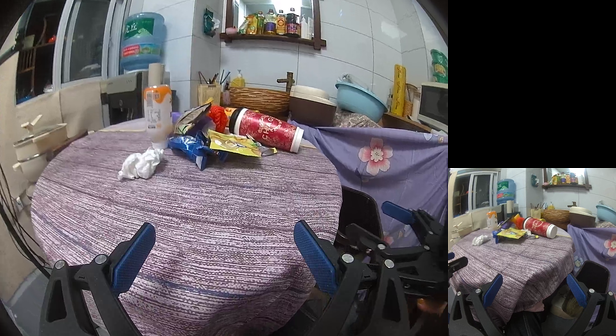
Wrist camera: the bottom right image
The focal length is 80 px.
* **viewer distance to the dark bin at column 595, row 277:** 42 cm.
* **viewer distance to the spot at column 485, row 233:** 50 cm.
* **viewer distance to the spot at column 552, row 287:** 23 cm.
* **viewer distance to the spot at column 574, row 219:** 58 cm.
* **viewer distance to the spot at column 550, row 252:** 25 cm.
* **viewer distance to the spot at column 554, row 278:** 22 cm.
